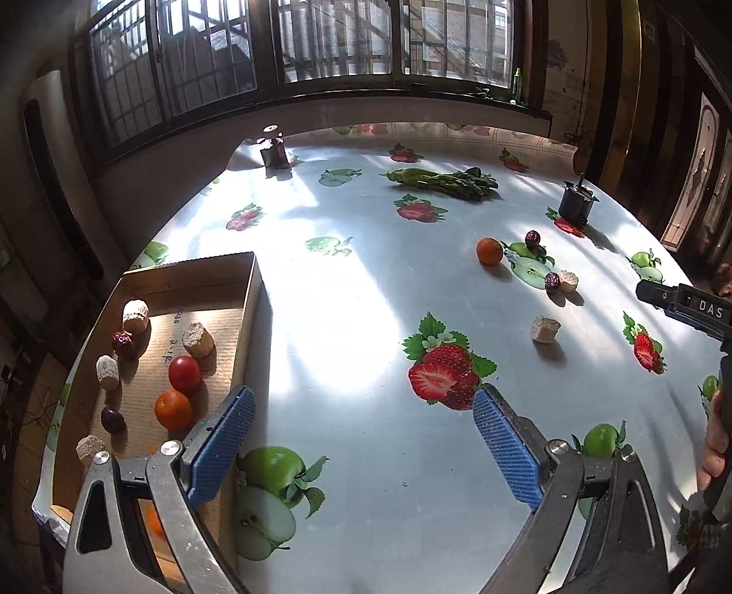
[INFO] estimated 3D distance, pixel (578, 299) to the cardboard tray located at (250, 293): 14.0 inches
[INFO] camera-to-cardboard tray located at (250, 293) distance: 9.6 inches
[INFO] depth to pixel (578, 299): 10.2 inches
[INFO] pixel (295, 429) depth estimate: 7.4 inches
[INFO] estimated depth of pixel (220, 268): 10.9 inches
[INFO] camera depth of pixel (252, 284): 9.9 inches
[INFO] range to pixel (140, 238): 56.4 inches
